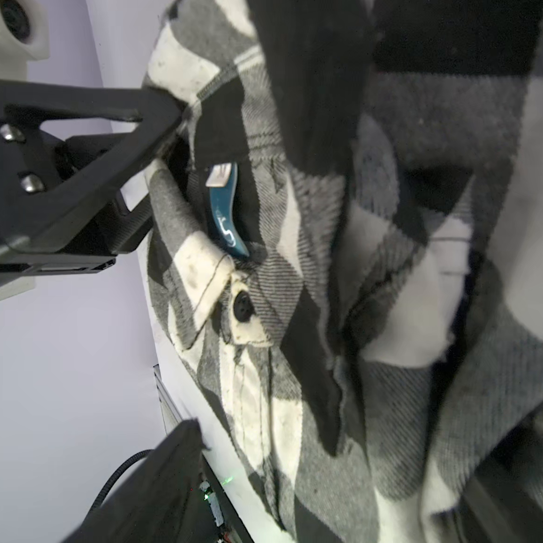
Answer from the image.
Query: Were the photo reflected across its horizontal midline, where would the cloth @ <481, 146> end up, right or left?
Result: right
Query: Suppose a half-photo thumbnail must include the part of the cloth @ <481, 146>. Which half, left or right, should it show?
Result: right
